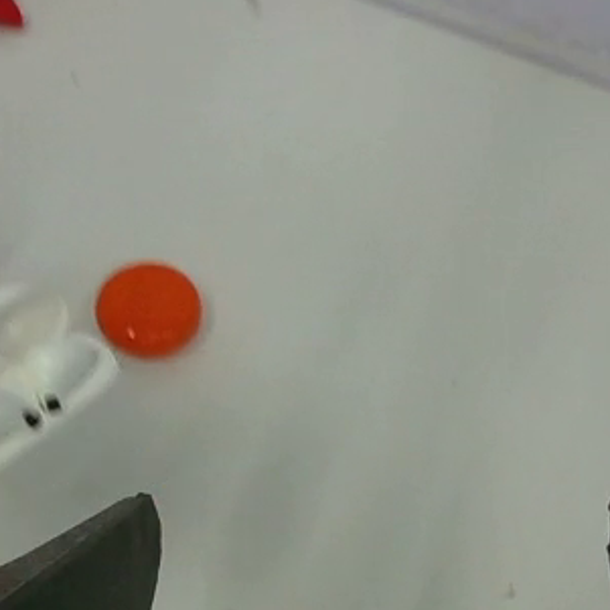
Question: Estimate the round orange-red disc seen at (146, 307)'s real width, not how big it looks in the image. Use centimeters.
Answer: 4.8 cm

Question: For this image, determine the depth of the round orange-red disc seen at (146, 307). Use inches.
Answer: 14.5 in

